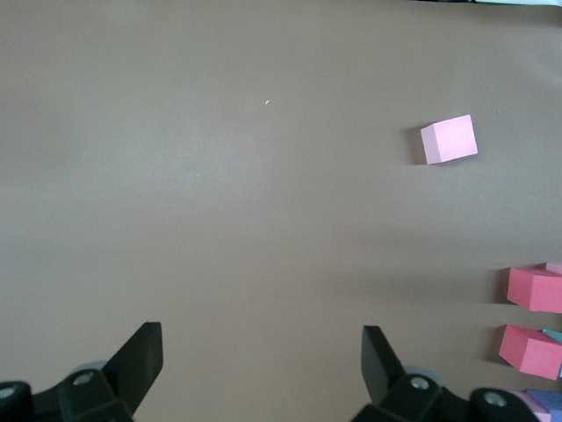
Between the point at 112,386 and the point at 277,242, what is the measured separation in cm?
51.1

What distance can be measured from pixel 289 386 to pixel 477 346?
1.160 ft

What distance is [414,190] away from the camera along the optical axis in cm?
60.5

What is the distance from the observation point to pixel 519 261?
1.981 feet

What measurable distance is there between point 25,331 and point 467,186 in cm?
87.7

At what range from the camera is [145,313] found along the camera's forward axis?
645 millimetres

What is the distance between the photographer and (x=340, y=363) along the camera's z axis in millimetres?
631

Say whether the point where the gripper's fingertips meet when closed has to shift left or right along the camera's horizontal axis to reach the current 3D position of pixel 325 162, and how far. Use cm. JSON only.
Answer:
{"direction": "right", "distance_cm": 8.5}

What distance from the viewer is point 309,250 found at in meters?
0.62

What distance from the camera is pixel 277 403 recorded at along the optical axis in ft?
2.11

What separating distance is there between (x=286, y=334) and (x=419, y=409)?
568 millimetres

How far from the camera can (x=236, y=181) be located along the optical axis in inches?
24.42

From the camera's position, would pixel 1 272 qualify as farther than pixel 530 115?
Yes

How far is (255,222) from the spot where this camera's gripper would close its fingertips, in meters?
0.46

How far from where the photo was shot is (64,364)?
0.66 meters

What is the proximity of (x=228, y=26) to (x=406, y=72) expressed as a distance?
0.33 metres

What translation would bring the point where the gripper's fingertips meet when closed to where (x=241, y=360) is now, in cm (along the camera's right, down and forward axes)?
(-6.9, 21.4, 47.7)

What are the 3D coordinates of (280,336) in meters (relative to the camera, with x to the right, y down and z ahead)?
(-0.006, 0.227, 0.634)

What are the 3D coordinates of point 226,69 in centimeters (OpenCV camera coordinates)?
(-10.2, -26.0, 60.9)

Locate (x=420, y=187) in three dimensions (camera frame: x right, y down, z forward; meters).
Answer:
(0.243, -0.048, 0.604)

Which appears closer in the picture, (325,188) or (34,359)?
(325,188)

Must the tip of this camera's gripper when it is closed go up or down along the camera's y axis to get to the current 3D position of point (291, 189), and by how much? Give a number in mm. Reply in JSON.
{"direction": "up", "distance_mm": 108}

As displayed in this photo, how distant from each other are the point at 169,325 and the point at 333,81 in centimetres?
54.3

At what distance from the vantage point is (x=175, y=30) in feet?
2.00
